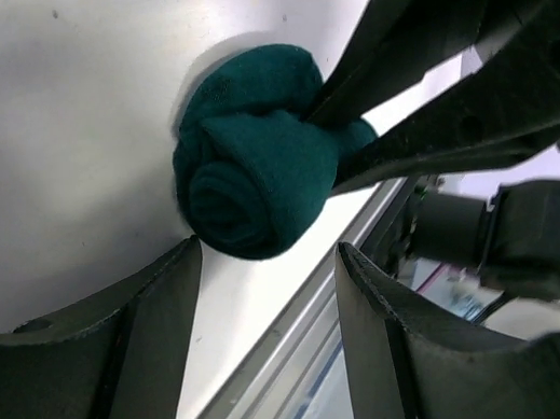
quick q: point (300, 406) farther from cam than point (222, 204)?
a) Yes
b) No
a
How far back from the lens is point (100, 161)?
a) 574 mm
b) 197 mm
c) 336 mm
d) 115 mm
d
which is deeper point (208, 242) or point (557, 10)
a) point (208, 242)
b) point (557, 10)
a
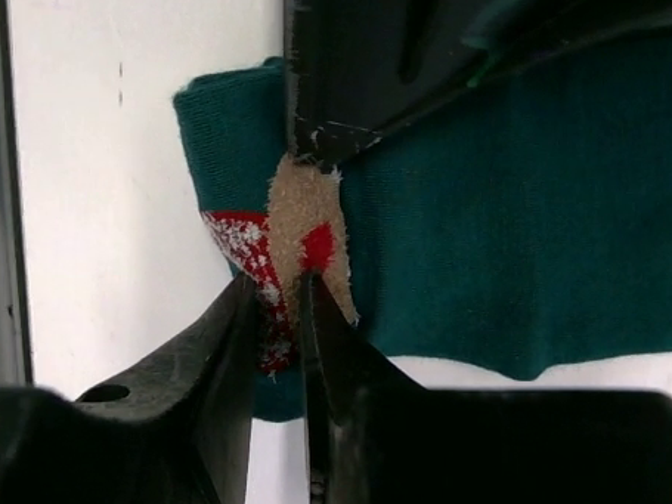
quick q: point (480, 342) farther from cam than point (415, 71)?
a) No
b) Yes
b
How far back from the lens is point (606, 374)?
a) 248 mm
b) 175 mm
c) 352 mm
b
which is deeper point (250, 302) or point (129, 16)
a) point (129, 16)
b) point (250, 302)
a
